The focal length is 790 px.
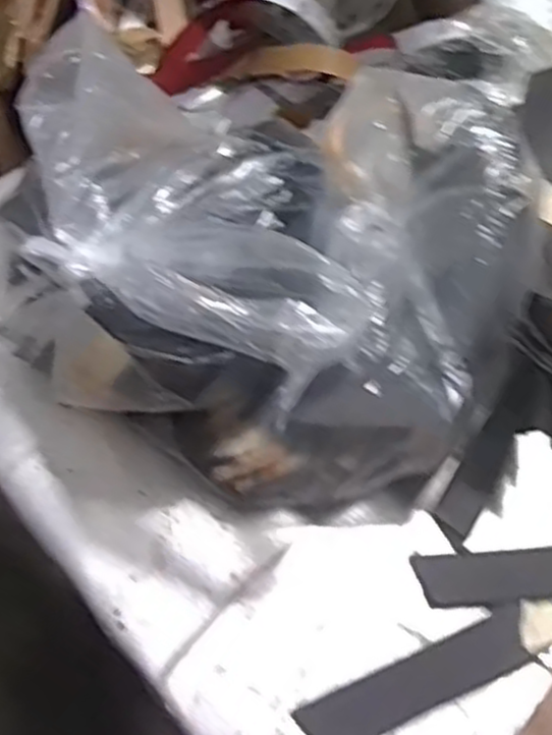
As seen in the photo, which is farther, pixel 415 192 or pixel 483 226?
pixel 415 192

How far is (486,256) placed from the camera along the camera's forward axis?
0.427 metres

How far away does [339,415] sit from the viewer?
458 millimetres

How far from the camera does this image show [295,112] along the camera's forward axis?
654mm

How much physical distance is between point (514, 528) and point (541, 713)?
10.0cm

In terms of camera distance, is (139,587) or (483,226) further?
(139,587)

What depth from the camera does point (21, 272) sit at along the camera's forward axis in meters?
0.527

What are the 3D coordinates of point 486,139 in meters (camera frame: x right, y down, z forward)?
(0.123, -0.134, 0.442)

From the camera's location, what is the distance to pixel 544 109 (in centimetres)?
56.6

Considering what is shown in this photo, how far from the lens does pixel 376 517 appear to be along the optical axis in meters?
0.485

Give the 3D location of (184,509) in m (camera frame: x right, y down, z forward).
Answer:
(-0.053, 0.083, 0.490)

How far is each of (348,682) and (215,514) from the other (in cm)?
12.0

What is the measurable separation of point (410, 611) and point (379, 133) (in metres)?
0.279

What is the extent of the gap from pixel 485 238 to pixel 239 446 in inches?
7.38

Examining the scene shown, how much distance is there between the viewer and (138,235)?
0.436m

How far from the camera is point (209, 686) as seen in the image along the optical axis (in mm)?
436

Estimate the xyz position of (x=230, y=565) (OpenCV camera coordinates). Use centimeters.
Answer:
(-2.4, 11.0, 46.8)

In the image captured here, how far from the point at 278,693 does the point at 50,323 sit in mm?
236

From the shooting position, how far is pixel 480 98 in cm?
46.4

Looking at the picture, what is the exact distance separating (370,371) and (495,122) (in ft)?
0.545
